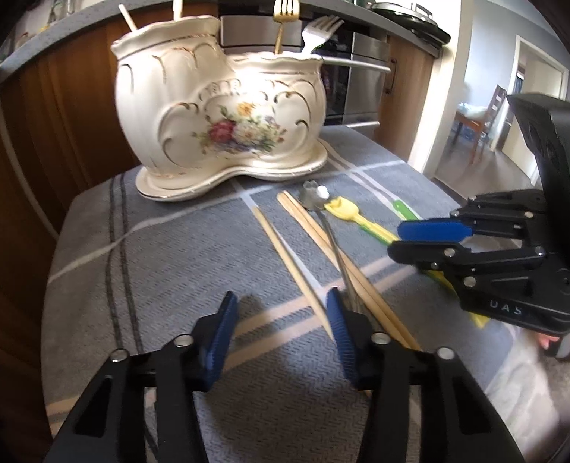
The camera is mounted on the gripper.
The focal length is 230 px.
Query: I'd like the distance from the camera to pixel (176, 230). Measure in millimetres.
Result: 168 mm.
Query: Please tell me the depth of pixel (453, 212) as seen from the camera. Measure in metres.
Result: 0.136 m.
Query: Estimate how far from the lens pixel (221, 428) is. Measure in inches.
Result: 3.0 in.
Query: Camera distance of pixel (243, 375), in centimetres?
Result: 9.9 cm.
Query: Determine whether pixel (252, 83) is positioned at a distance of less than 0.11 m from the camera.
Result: No.
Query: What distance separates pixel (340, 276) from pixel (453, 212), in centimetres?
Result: 10.0 cm.
